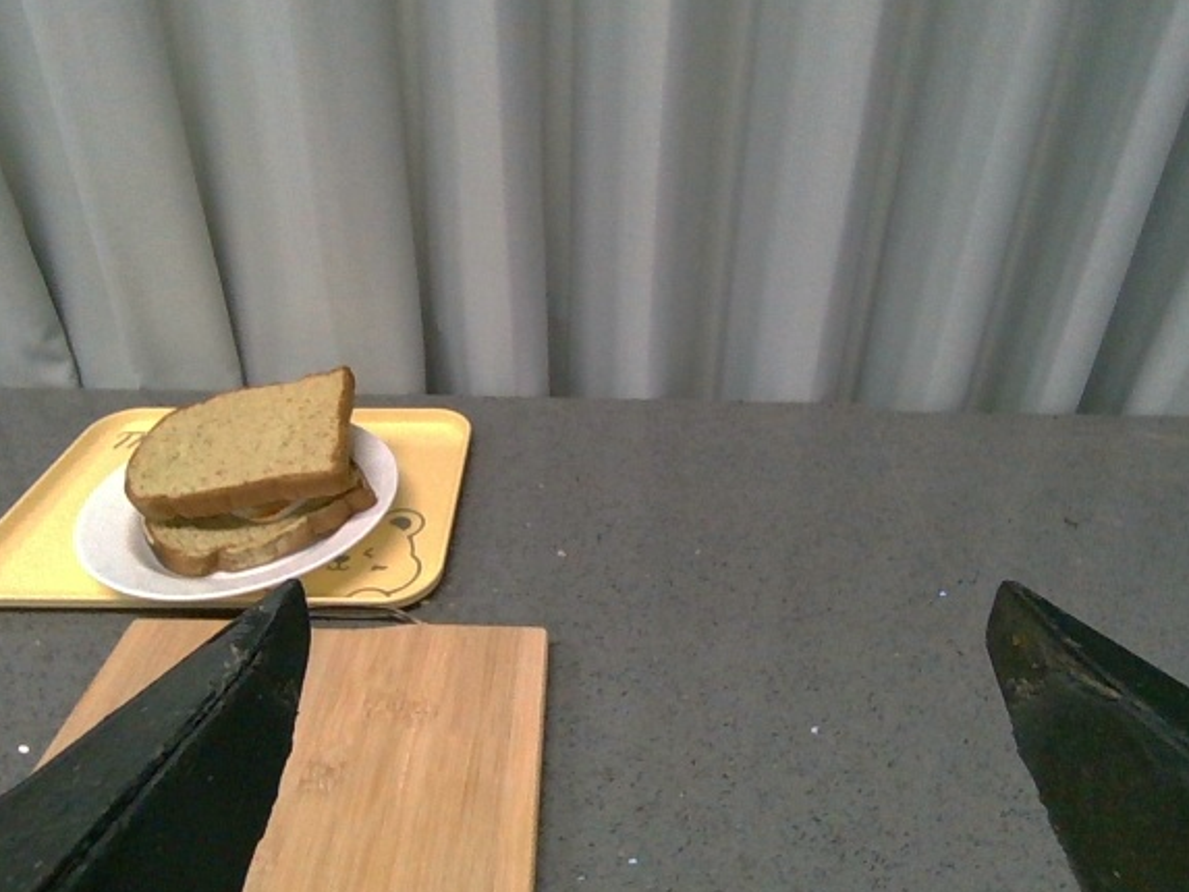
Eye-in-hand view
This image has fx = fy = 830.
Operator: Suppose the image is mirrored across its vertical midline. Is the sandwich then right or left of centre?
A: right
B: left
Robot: A
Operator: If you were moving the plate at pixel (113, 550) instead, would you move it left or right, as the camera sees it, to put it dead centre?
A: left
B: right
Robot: B
